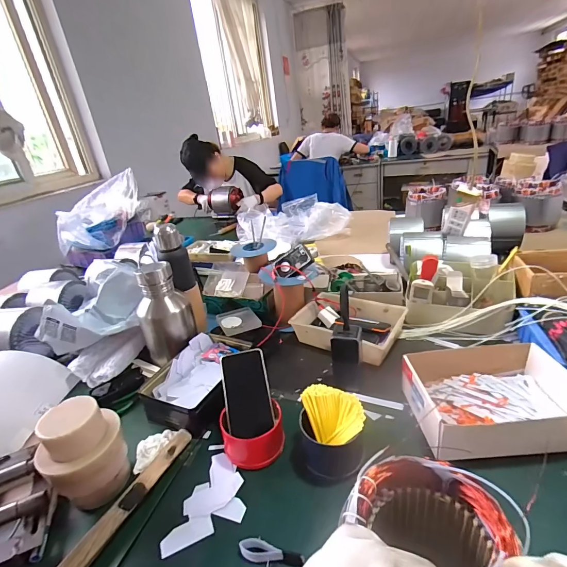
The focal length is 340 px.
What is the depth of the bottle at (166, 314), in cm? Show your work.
Opposite edges: (141, 264), (172, 359)
Physical size ≈ 23.3 cm
Size in the image = sqrt((172 - 141)^2 + (359 - 264)^2) = 100 px
Distance = focal length * physical size / size in the image = 340 * 23.3 / 100 = 79.2 cm
